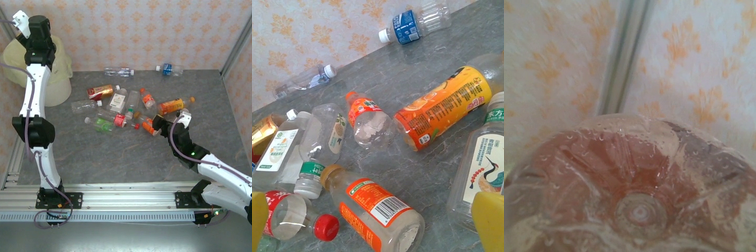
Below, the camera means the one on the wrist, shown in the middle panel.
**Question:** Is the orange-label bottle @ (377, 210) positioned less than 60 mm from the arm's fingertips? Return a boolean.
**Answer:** false

